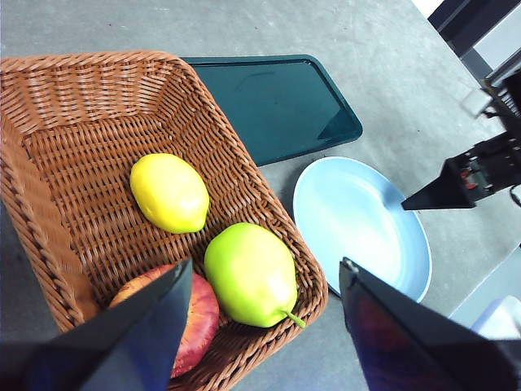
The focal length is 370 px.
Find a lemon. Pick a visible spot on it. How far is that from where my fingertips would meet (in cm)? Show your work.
Where the fingertips would meet: pixel (266, 270), depth ≈ 13.3 cm
Lemon: pixel (169, 193), depth ≈ 29.4 cm
Forward = object depth - fingertip depth = 29.4 - 13.3 = 16.1 cm
Right of the fingertips ≈ -7.7 cm
Down from the fingertips ≈ -2.9 cm
Total distance = √(forward² + right² + down²) = √(16.1² + (-7.7)² + (-2.9)²) = 18.1 cm
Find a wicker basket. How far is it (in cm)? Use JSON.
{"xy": [98, 90], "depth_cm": 34.6}
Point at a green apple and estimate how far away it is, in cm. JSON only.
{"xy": [251, 274], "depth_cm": 27.3}
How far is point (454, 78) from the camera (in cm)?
84.6
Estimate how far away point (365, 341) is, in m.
0.078
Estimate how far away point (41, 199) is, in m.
0.277
